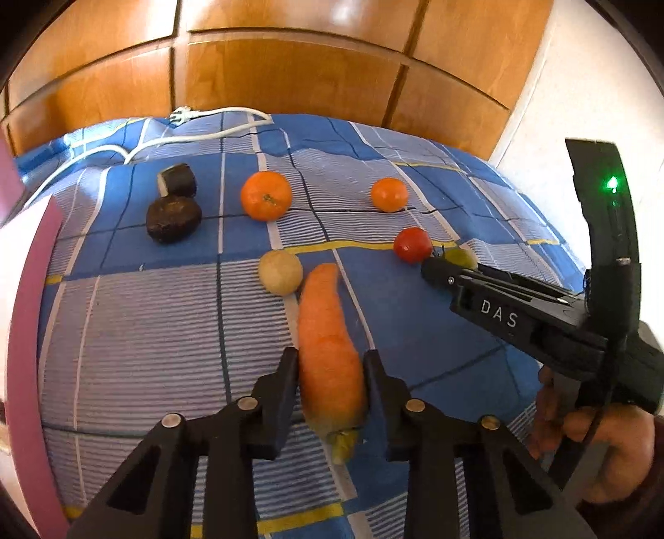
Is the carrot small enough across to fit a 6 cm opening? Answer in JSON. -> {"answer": true}
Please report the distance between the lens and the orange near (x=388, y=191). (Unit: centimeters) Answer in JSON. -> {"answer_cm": 21.2}
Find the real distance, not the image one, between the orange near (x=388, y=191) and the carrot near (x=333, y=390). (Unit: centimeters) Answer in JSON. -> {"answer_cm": 18.0}
